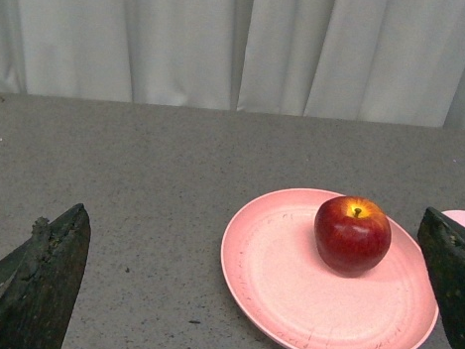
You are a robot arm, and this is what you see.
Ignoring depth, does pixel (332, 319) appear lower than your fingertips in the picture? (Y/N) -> Y.
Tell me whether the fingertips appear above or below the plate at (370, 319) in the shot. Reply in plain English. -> In the shot, the fingertips are above the plate at (370, 319).
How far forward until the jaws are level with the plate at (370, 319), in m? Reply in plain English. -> Along the tool axis, the plate at (370, 319) sits beyond the tool tip by 0.173 metres.
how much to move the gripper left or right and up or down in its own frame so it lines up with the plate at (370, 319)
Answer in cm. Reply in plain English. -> The sideways and vertical offset from the gripper's axis to the plate at (370, 319) is 14.5 centimetres to the right and 27.6 centimetres down.
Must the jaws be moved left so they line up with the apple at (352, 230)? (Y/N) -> N
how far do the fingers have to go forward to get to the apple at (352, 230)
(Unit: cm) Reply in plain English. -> The remaining forward travel before the fingers are even with the apple at (352, 230) is 22.4 centimetres.
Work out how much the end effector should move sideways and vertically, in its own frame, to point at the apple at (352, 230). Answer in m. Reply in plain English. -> The alignment correction needed for the apple at (352, 230) in the tool frame is 0.129 metres to the right and 0.205 metres down.
